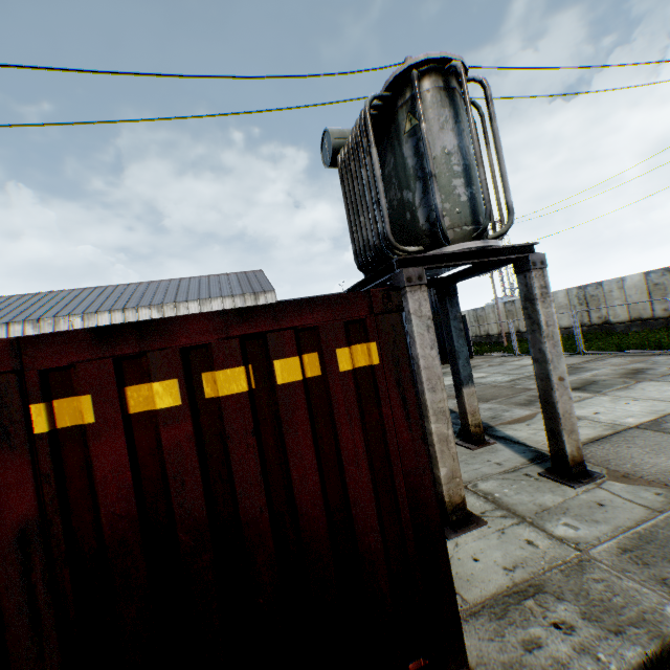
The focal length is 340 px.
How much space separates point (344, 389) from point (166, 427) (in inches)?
45.2

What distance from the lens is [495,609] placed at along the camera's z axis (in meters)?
3.08

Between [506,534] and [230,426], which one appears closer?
[230,426]

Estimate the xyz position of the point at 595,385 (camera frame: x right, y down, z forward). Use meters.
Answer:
(7.90, 1.54, 10.17)

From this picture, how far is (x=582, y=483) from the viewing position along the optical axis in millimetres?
4852

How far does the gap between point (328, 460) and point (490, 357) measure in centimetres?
2151

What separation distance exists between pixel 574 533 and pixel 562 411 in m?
1.74

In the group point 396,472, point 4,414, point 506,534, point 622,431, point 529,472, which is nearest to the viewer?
point 4,414

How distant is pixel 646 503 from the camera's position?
4.21 metres

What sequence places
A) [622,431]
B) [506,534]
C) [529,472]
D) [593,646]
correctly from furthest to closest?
[622,431] > [529,472] > [506,534] > [593,646]

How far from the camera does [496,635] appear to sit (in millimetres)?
2826

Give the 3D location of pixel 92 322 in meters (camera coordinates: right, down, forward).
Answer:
(-29.01, -1.44, 40.09)

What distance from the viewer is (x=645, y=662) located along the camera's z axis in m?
2.52

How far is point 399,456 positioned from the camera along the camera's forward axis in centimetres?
244

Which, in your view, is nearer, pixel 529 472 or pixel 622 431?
pixel 529 472

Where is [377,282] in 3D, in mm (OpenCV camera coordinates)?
(659, -821, 5203)

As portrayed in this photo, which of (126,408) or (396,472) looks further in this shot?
(396,472)

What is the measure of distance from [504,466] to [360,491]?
471 centimetres

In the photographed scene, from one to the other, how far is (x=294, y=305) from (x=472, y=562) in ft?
11.7

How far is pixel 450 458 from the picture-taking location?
14.6ft

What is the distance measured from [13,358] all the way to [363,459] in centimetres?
216

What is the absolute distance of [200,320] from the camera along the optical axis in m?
2.12

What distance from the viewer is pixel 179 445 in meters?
2.04
